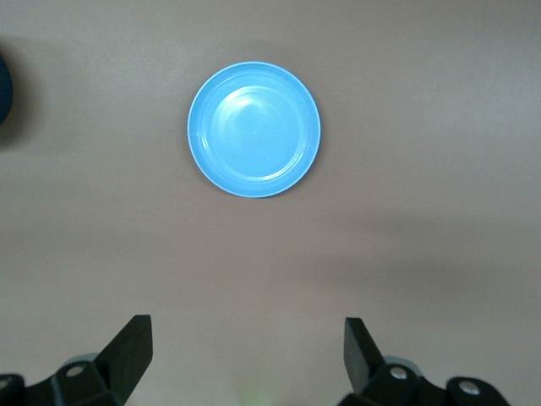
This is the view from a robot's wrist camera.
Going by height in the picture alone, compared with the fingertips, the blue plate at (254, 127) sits higher.
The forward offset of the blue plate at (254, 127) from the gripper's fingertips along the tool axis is 35.9 centimetres.
